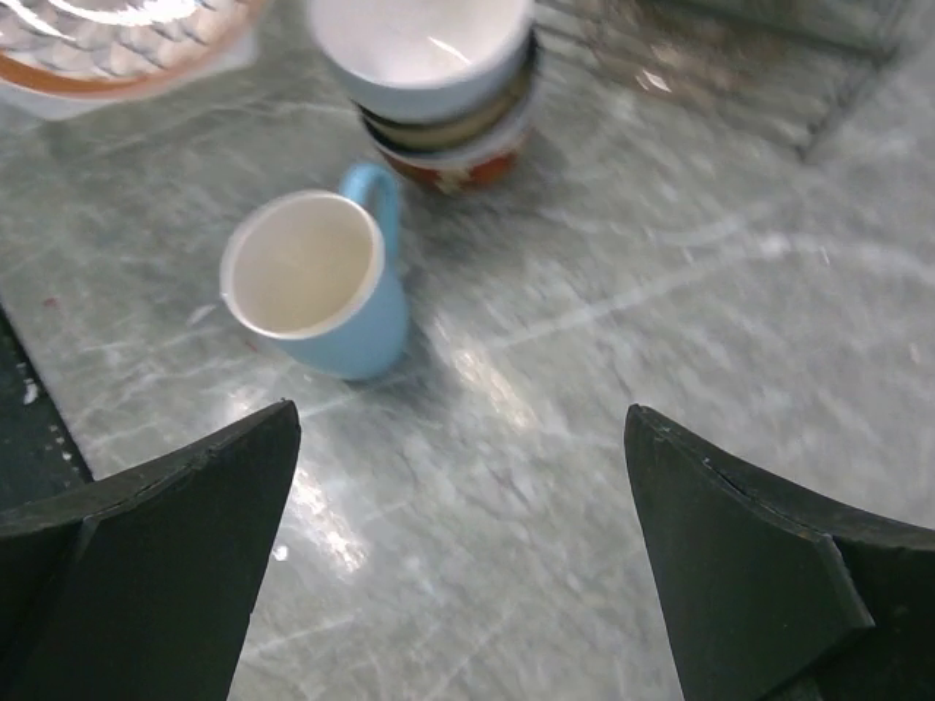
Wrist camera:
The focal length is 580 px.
Right or left: which direction should I push the tan plate at (89, 50) to close its gap with the photo's centre line?
Options: right | left
right
Which way should the light blue mug slide to reach the nearer side edge of the photo, right or left?
Options: right | left
left
